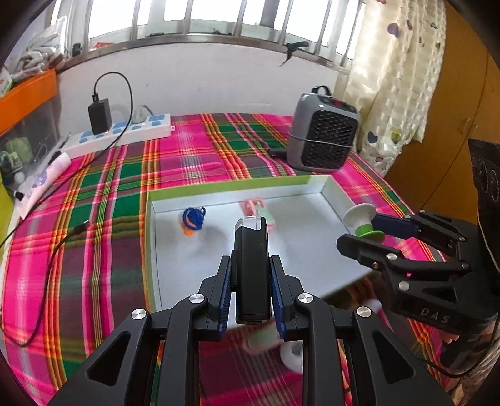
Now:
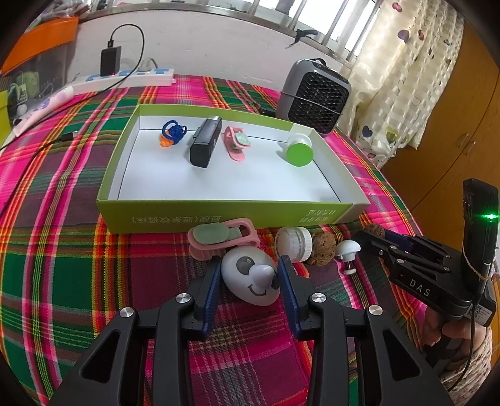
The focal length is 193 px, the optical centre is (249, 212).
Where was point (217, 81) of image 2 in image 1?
[217, 117]
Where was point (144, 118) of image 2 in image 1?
[157, 203]
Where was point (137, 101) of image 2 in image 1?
[141, 167]
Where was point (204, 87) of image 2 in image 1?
[205, 131]
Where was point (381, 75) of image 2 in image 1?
[377, 77]
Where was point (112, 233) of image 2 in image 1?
hidden
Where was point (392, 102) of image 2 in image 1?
[392, 103]
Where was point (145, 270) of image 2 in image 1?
[209, 367]
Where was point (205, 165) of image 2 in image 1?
hidden
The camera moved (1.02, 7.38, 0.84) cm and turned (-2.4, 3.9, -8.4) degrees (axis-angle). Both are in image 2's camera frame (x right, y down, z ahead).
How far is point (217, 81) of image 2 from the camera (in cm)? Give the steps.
Match in image 1: (217, 117)
Lens distortion: too large to triangulate
Depth ≈ 39.9 cm
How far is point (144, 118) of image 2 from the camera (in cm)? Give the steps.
Match in image 1: (157, 203)
Lens distortion: too large to triangulate
Depth ≈ 17.8 cm
